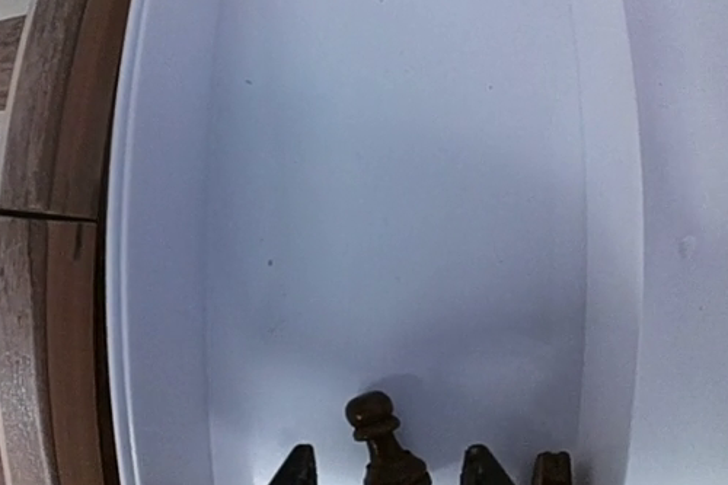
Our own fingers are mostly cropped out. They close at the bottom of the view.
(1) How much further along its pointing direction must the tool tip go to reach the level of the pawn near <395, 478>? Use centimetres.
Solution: Roughly 0.8 cm.
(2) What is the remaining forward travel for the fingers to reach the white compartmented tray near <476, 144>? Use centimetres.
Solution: That'd be 5.5 cm.
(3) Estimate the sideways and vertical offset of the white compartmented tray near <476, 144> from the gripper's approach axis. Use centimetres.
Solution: You'd move 2.2 cm right and 5.2 cm up.
